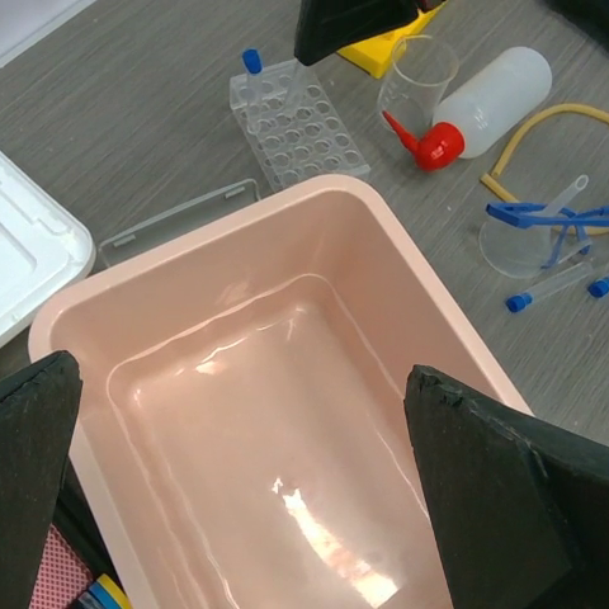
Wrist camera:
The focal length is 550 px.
Consider two statements: the squeeze bottle @ [489, 104] is to the right of the blue cap @ [250, 56], and the squeeze bottle @ [489, 104] is to the left of the blue cap @ [250, 56]. Which statement fails, the first claim or the second claim?
(a) the first claim (b) the second claim
Answer:
(b)
Measured horizontally, which is nearer the left border of the photo: the blue cap @ [250, 56] or the squeeze bottle @ [489, 104]?
(a) the squeeze bottle (b) the blue cap
Answer:
(b)
